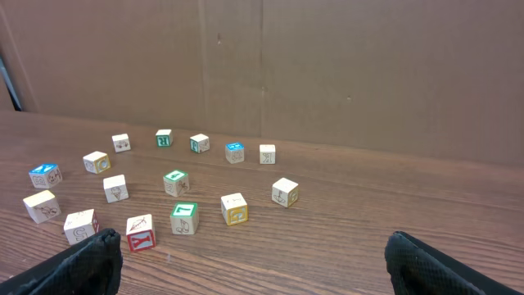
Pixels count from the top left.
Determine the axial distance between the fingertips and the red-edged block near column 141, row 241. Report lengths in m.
About 0.172 metres along the axis.
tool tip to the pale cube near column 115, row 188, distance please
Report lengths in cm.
Something like 38.6 centimetres.
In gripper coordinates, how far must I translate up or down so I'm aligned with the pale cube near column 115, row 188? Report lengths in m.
Move 0.157 metres down.
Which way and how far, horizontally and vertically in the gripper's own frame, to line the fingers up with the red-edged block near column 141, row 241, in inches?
Move 5.7 inches left and 6.6 inches down.
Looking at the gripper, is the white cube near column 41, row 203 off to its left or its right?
Left, no doubt.
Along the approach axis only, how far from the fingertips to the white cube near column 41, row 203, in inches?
The white cube near column 41, row 203: 8.9 inches.
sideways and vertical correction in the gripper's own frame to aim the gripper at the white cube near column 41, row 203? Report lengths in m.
You'd move 0.306 metres left and 0.154 metres down.
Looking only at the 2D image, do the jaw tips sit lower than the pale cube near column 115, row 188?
Yes.
